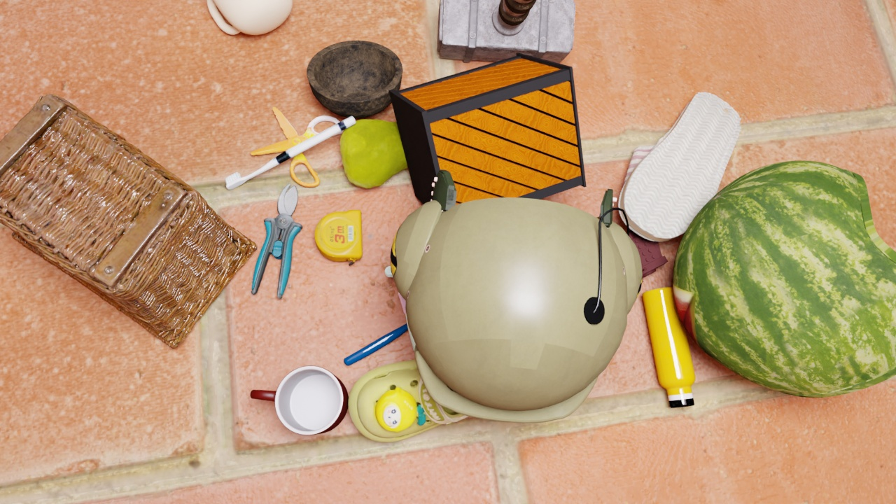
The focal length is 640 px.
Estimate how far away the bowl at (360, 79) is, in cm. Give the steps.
Edges: (307, 74), (402, 74)
Real size parallel to the image plane: about 12.4 cm
Size in the image = 402 - 307 = 95 px
Distance = focal length * real size / size in the image = 640 * 12.4 / 95 = 83.5 cm
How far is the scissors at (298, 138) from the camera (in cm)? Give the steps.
Edges: (325, 115), (303, 187)
Real size parallel to the image plane: about 9.9 cm
Size in the image = sqrt((325 - 303)^2 + (187 - 115)^2) = 75 px
Distance = focal length * real size / size in the image = 640 * 9.9 / 75 = 84.5 cm
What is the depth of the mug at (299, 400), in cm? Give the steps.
Edges: (250, 396), (347, 396)
Real size parallel to the image plane: about 11.0 cm
Size in the image = 347 - 250 = 97 px
Distance = focal length * real size / size in the image = 640 * 11.0 / 97 = 72.6 cm
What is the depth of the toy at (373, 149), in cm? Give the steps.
Edges: (369, 118), (369, 188)
Real size parallel to the image plane: about 9.0 cm
Size in the image = 188 - 118 = 70 px
Distance = focal length * real size / size in the image = 640 * 9.0 / 70 = 82.3 cm
